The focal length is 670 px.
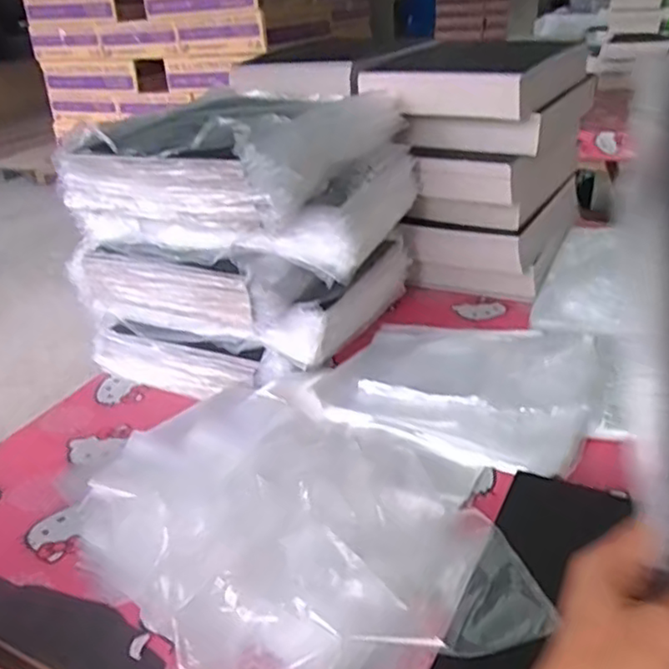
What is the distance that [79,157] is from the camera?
0.81 meters

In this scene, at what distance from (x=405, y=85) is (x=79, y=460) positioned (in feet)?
2.38

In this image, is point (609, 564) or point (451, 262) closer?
point (609, 564)

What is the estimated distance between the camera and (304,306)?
82.8 cm

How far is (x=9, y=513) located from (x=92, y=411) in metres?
0.19

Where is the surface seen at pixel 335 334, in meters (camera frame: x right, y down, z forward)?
(0.002, -0.001, 0.873)

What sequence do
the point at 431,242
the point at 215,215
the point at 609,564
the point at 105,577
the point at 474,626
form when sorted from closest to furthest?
the point at 609,564
the point at 474,626
the point at 105,577
the point at 215,215
the point at 431,242

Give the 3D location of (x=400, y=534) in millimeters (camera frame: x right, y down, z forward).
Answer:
(62, 188, 626)

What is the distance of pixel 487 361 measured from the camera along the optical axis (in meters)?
0.89

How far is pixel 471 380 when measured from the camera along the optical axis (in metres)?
0.86

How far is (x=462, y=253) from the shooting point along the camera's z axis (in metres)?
1.08

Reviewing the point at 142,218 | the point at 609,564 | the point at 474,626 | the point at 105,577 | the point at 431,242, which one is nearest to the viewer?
the point at 609,564

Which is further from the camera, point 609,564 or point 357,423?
point 357,423

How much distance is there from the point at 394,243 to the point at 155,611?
0.66 metres

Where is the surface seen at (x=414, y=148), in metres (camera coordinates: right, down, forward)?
(0.126, -0.295, 1.055)

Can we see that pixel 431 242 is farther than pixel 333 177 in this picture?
Yes

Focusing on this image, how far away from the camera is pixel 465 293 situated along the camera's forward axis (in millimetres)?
1118

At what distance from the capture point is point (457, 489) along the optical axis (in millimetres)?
699

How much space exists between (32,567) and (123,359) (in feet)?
1.18

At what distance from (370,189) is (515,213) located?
12.29 inches

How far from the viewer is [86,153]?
83.7 cm

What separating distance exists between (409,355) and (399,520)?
33.6cm

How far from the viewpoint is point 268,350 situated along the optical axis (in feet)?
2.81
